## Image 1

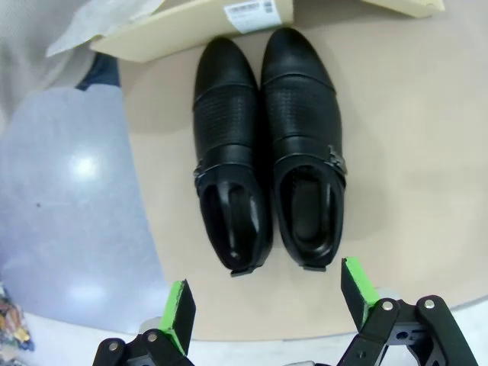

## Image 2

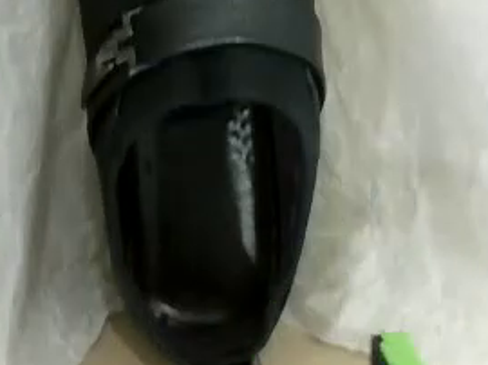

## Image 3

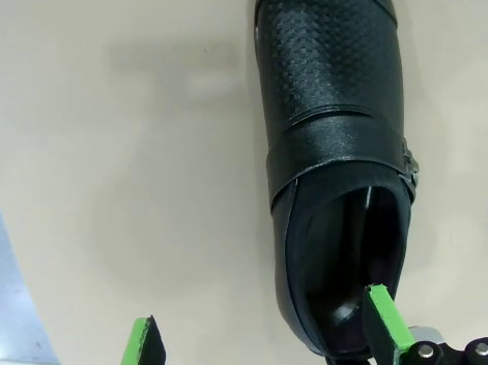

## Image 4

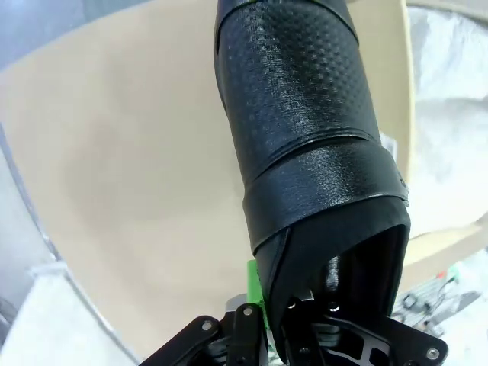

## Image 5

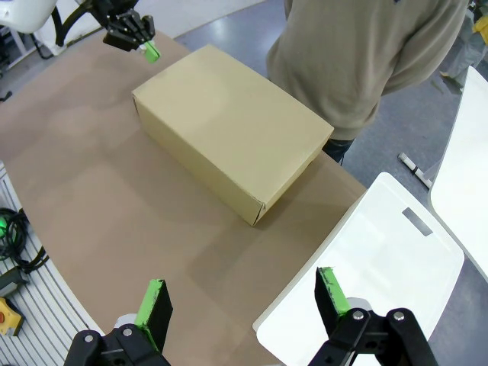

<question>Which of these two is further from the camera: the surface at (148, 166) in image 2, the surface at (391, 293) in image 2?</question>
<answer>the surface at (391, 293) in image 2</answer>
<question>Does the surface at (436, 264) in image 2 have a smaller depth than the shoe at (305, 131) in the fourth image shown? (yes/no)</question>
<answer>no</answer>
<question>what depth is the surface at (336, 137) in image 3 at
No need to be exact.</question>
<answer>about 6 in</answer>
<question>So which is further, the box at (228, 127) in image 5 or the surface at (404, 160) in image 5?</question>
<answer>the surface at (404, 160) in image 5</answer>
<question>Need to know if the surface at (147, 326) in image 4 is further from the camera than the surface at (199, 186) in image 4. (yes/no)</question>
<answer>yes</answer>
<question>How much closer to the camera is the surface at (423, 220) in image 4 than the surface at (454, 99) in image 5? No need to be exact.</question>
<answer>71 in</answer>
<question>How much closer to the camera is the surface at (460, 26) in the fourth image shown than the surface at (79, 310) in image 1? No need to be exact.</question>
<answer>61 in</answer>
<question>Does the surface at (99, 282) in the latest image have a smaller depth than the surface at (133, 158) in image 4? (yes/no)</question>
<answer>no</answer>
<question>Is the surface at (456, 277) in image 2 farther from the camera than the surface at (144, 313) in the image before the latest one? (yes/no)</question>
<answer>no</answer>
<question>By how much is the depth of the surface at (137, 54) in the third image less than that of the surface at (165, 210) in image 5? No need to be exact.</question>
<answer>12 in</answer>
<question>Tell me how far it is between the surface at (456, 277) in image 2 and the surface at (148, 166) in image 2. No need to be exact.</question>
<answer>about 5 in</answer>
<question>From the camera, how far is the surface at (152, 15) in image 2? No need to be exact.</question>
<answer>about 8 in</answer>
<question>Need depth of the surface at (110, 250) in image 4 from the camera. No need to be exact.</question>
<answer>about 15 in</answer>
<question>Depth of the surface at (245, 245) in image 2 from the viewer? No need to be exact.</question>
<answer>about 9 in</answer>
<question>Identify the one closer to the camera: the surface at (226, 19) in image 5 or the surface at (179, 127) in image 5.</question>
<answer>the surface at (179, 127) in image 5</answer>
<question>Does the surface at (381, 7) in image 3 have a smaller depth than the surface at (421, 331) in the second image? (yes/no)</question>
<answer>yes</answer>
